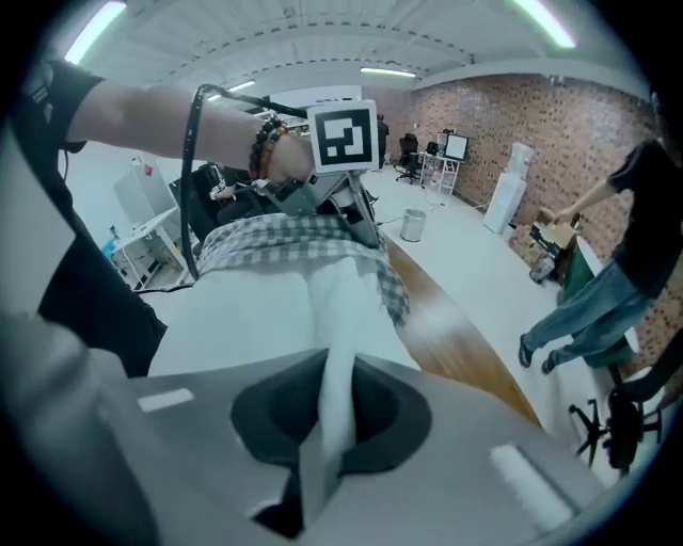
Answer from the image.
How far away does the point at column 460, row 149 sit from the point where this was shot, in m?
about 2.389 meters
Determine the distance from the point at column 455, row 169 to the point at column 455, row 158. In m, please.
about 0.290 meters
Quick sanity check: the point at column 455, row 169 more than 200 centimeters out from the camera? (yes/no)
yes
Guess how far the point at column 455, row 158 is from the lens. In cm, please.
about 255.2 centimeters
